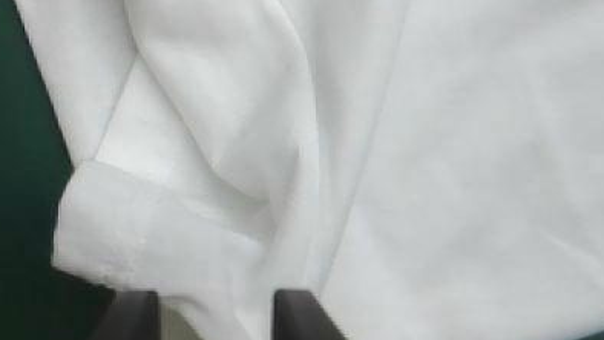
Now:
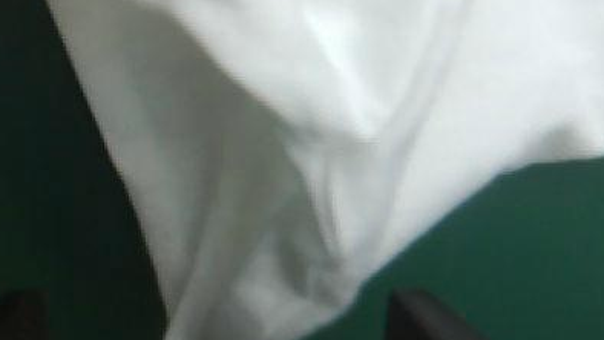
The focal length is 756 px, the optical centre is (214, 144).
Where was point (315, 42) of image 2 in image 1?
[242, 325]
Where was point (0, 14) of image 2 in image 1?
[92, 305]
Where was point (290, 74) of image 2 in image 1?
out of view
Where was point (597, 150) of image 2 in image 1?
out of view
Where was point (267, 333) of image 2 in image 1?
out of view
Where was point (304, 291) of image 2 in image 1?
out of view
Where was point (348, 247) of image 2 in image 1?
out of view
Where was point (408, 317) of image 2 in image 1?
on the gripper
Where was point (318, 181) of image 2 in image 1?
out of view
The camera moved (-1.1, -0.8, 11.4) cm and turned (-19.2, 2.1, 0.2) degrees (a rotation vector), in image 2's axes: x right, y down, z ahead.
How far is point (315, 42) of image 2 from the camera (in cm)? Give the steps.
In image 1: (242, 325)
Lens distortion: small
With the camera's turn undone = (242, 325) rotated by (19.2, -2.1, -0.2) degrees = (214, 68)
Parallax in x = 214 - 315 = -101 px
Pixels from centre = 214 - 214 = 0 px
Depth = (focal length * move right - pixels from centre * move ahead) / parallax = (756 * (-1.1) - 0 * 11.4) / (-101) = (-831.6 - 0) / (-101) = -831.6 / (-101) = 8.2 cm
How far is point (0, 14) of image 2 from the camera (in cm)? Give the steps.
In image 1: (92, 305)
Lens distortion: small
With the camera's turn undone = (92, 305) rotated by (19.2, -2.1, -0.2) degrees = (65, 49)
Parallax in x = 65 - 0 = 65 px
Pixels from centre = 65 - 214 = -149 px
Depth = (focal length * move right - pixels from centre * move ahead) / parallax = (756 * (-1.1) - (-149) * 11.4) / 65 = (-831.6 - (-1698.6)) / 65 = 867 / 65 = 13.3 cm
